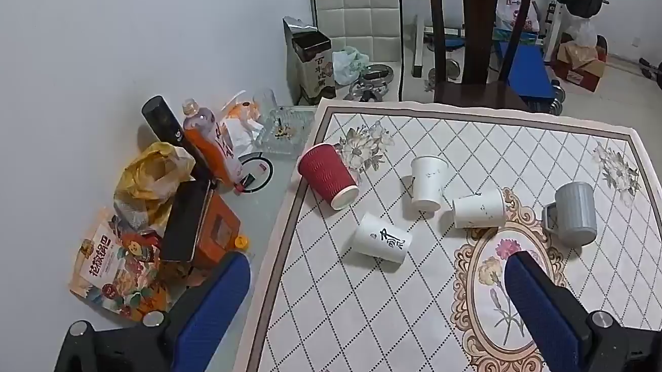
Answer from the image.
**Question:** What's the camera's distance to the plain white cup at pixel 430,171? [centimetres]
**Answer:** 56.1 cm

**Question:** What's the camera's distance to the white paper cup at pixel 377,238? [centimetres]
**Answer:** 48.7 cm

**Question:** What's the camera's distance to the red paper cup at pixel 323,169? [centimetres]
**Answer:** 56.8 cm

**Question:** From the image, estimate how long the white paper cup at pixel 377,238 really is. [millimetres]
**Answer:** 89 mm

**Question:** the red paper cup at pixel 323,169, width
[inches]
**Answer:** 2.9 in

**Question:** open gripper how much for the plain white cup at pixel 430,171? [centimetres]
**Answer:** 6.1 cm

